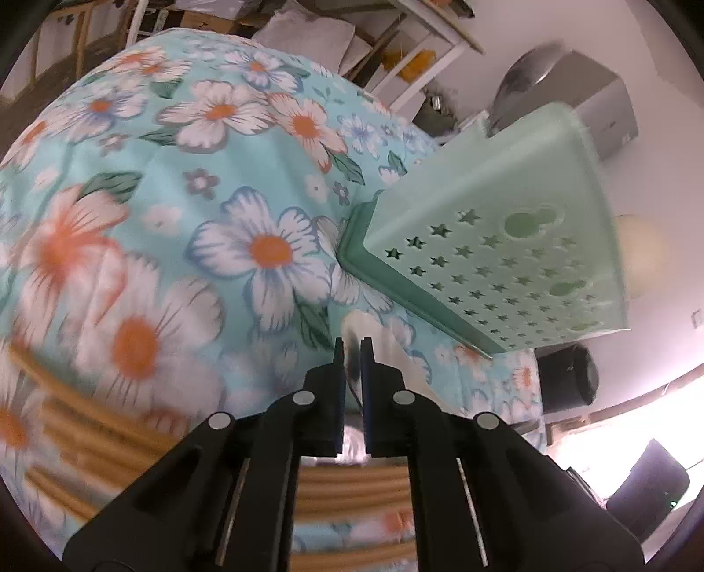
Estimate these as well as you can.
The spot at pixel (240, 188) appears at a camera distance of 11.2 cm.
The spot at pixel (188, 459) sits 4.9 cm from the camera.
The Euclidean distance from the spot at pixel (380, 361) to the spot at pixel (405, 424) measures 7.1 cm.
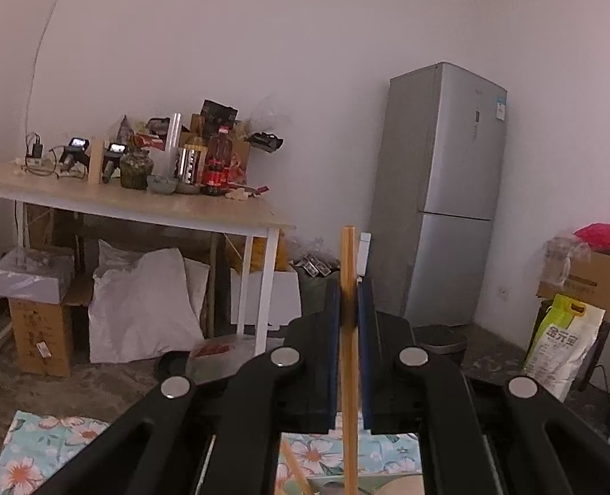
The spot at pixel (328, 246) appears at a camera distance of 237.4 cm.
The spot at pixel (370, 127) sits 231.0 cm from the camera.
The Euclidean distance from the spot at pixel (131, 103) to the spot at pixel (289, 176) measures 113.4 cm.
